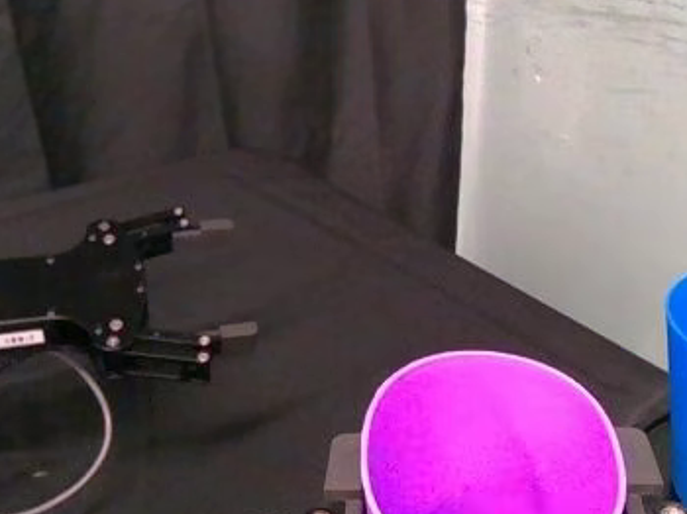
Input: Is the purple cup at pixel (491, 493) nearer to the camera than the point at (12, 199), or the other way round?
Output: The purple cup at pixel (491, 493)
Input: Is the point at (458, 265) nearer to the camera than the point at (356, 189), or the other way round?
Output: The point at (458, 265)
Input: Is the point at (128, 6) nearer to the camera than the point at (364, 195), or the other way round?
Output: The point at (128, 6)
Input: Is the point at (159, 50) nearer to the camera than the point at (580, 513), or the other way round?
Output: The point at (580, 513)
